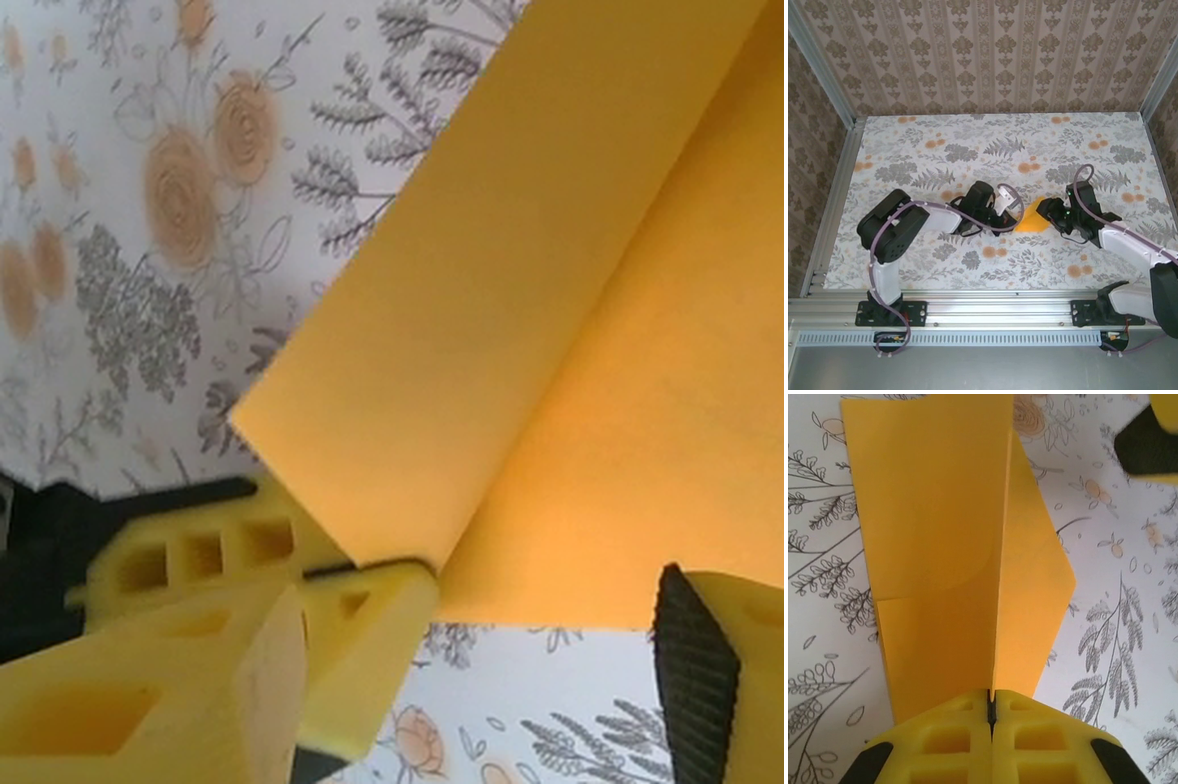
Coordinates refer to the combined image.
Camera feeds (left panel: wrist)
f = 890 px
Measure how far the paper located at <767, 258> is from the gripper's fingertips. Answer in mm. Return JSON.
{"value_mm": 69}

